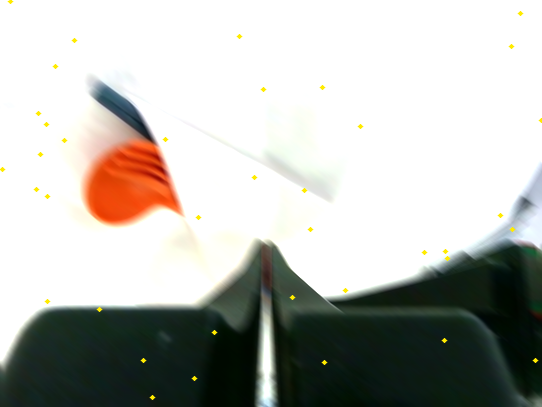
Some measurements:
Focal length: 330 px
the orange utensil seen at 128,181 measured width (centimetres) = 4.0
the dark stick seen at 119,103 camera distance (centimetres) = 14.3
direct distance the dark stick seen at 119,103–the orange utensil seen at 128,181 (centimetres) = 3.7
